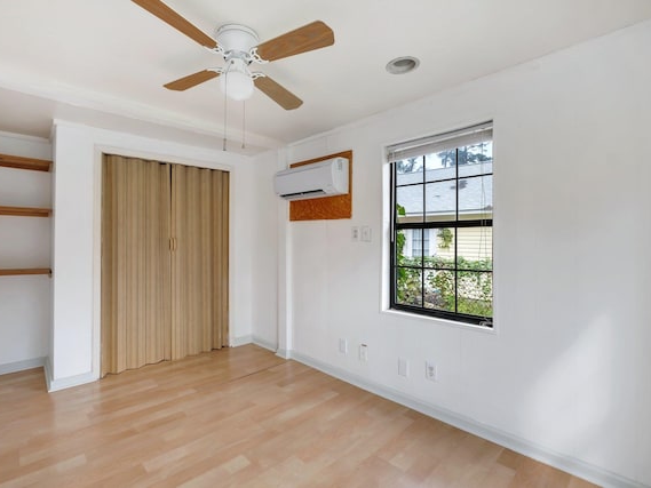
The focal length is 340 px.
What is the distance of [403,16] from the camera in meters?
1.70

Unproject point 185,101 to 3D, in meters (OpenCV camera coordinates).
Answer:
(-1.10, -1.13, 2.68)

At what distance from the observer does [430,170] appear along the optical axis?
2.75 meters

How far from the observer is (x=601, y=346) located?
190 centimetres

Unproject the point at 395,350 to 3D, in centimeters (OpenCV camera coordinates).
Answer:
(56, 87, 282)

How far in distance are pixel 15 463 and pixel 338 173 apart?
9.64 feet

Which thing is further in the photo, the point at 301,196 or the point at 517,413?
the point at 301,196

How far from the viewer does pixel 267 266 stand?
4.12m

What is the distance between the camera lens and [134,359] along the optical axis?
133 inches

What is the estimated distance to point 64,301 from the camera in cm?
295

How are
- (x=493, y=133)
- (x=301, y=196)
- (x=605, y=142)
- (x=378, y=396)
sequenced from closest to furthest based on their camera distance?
(x=605, y=142) → (x=493, y=133) → (x=378, y=396) → (x=301, y=196)

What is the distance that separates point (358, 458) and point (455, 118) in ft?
7.66

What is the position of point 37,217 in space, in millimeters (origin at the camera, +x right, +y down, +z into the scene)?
(-2886, -263, 3339)

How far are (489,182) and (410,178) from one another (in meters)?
0.64

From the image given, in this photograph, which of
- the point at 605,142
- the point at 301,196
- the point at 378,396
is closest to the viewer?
the point at 605,142

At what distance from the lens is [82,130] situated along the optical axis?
3.01m

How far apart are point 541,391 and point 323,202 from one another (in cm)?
225

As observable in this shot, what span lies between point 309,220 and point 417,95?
60.8 inches

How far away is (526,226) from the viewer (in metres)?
2.15

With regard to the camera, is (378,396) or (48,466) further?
(378,396)

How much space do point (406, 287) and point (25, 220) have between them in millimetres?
3707

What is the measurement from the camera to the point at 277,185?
361 centimetres

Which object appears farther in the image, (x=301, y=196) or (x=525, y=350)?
(x=301, y=196)
